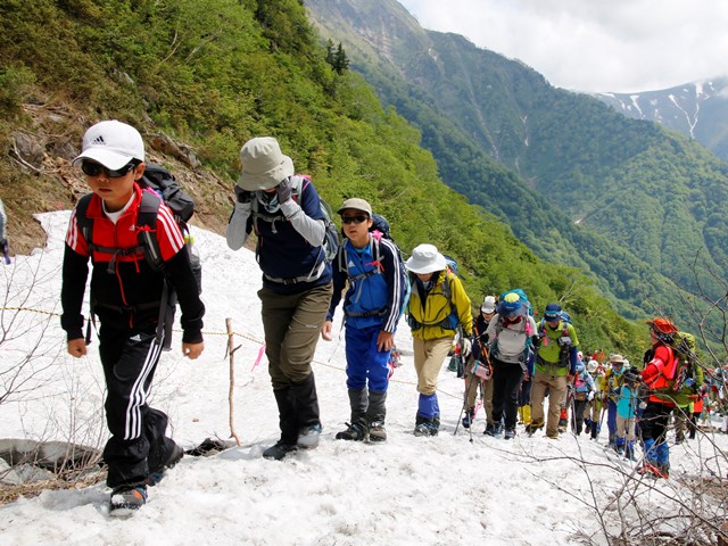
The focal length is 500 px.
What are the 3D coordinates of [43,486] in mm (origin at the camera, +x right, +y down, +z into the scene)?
(-2198, 1464, 3459)

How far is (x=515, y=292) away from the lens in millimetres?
7137

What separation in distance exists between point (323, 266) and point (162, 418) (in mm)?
1585

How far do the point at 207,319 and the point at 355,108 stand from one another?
41.6m

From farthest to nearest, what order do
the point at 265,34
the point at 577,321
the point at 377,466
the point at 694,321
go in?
the point at 577,321 > the point at 265,34 > the point at 377,466 > the point at 694,321

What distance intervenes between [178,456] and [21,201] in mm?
9632

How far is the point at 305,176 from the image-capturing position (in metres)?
3.81

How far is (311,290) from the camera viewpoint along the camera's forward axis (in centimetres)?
399

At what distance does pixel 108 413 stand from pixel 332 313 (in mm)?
2349

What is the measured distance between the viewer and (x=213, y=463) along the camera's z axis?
12.0 feet

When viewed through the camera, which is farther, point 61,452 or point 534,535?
point 61,452

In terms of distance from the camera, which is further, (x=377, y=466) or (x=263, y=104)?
(x=263, y=104)

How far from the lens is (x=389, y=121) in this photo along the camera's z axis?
5884 cm

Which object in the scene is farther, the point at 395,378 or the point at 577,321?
the point at 577,321

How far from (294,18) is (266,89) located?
1956cm

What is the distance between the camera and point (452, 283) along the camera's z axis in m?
5.65

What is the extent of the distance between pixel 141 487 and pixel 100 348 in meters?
0.85

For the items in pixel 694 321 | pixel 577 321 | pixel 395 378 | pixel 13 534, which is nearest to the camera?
pixel 13 534

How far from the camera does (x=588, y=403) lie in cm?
1331

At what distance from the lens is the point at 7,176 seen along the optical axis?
10695 millimetres

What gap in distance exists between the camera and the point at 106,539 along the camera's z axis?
257cm

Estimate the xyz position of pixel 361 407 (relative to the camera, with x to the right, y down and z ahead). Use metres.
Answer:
(-0.03, 1.29, 4.81)

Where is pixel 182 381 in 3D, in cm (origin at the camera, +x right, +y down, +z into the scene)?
(-327, 196, 907)
